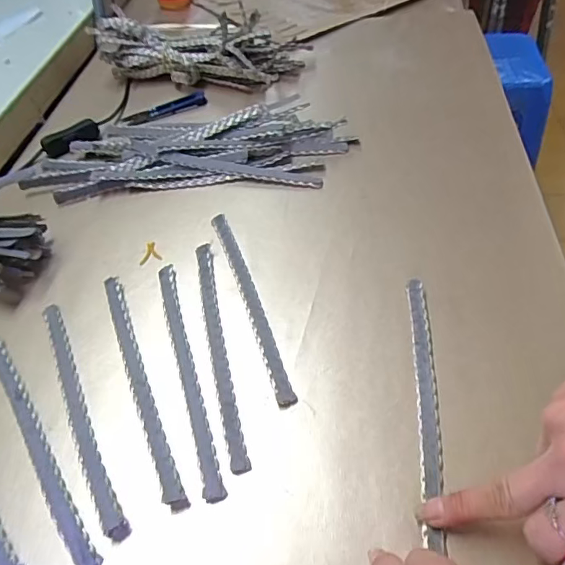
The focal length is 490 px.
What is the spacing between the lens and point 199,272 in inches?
15.90

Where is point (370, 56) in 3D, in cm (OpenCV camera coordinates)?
(10.9, -28.0, 61.2)

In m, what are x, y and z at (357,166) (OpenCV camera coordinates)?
(0.073, -0.113, 0.481)

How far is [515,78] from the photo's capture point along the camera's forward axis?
3.521 ft

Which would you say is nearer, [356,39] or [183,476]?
[183,476]

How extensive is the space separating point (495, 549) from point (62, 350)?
30.5 centimetres

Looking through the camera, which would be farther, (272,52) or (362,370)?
(272,52)

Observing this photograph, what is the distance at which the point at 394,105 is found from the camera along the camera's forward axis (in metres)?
0.55

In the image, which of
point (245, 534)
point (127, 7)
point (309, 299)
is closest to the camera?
point (245, 534)

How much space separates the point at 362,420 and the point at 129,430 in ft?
0.49

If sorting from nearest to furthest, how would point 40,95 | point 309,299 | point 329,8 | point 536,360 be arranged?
point 536,360 → point 309,299 → point 40,95 → point 329,8

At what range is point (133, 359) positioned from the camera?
354 millimetres

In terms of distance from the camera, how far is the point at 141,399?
331 mm

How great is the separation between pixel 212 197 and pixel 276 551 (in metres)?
0.30

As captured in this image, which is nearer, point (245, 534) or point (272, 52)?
point (245, 534)

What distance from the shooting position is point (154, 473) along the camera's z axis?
0.993ft

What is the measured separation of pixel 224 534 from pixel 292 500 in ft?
0.14

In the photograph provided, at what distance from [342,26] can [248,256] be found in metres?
0.43

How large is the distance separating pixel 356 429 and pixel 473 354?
9.9cm

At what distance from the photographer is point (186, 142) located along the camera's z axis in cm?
48.9

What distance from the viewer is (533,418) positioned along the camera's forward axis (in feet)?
1.00

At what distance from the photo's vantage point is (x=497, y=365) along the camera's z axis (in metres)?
0.33

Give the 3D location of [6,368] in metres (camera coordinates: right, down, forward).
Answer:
(-0.200, 0.062, 0.359)
